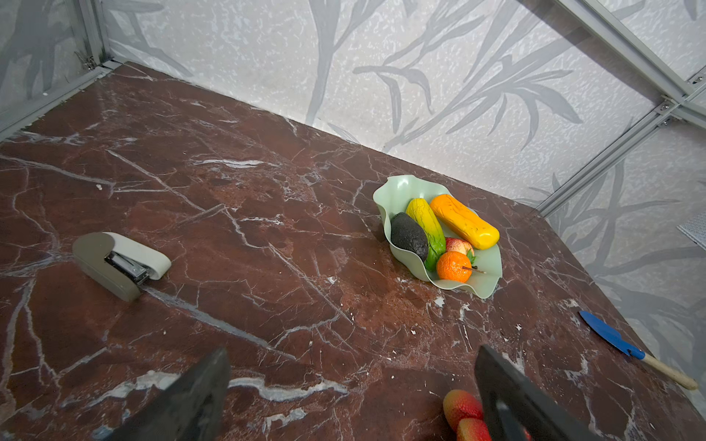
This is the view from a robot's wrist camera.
Moving forward 0.09 meters along where it's aimed, does the hand stay short of the stapler? Answer yes or no. yes
Report the distance the pale green fruit bowl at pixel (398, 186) lies ahead of the fingertips along the gripper's heading. 0.355 meters
What's the sideways correction so the jaws line up with the pale green fruit bowl? 0.087 meters right
To grab the stapler, do I steer left or right? left
